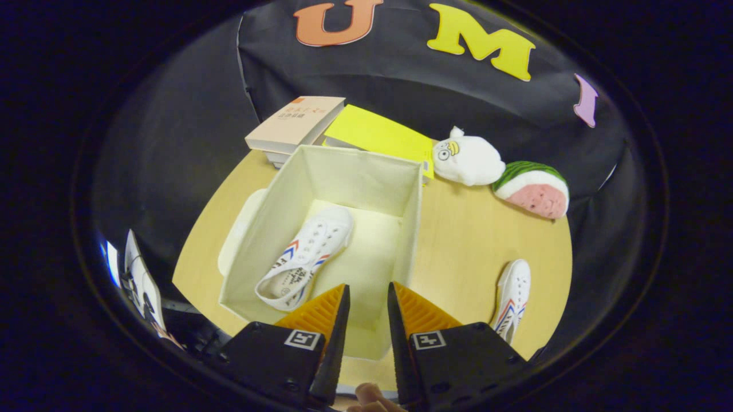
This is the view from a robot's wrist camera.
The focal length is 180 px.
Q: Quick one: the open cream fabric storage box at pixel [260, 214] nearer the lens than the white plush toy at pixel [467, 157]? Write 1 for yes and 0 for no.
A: 1
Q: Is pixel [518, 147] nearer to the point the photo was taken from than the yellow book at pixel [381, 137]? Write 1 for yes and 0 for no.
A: 0
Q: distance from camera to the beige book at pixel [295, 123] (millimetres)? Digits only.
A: 350
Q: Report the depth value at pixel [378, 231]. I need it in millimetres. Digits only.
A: 338
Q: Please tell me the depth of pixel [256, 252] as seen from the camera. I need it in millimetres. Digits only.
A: 193
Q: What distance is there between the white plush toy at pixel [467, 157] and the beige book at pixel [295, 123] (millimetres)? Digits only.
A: 404
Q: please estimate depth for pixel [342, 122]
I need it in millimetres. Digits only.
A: 368
